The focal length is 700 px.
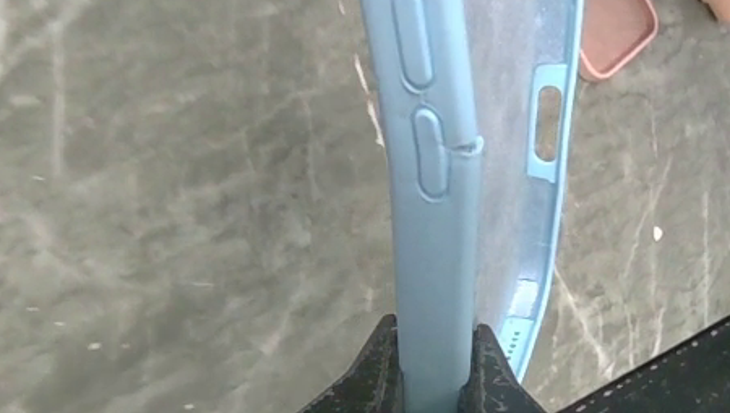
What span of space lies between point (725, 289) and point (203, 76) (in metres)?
0.357

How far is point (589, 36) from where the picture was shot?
420 millimetres

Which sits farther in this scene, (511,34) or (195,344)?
(195,344)

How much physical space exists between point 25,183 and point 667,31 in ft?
1.272

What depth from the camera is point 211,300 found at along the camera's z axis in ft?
1.022

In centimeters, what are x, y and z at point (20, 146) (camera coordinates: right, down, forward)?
(-13.0, -2.2, 29.2)

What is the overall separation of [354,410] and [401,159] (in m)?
0.034

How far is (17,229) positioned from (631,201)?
1.069 feet

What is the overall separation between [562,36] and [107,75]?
20.0 centimetres

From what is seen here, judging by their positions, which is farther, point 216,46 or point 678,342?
point 678,342

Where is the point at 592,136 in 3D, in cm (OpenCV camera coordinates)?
(13.9, -4.3, 41.5)

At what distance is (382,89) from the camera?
0.298ft

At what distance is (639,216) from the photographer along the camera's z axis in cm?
42.3

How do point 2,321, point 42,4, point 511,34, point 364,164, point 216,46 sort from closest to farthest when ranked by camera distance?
1. point 511,34
2. point 2,321
3. point 42,4
4. point 216,46
5. point 364,164

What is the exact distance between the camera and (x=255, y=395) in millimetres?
313

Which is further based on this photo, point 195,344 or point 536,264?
point 195,344

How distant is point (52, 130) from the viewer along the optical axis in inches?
11.72

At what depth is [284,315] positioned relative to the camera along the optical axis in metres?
0.323

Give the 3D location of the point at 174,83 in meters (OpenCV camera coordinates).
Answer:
(-0.079, -0.052, 0.319)

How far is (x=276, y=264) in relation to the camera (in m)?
0.326

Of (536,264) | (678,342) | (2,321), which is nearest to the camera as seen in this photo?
(536,264)

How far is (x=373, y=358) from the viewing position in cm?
11.5

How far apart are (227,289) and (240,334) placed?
0.021m
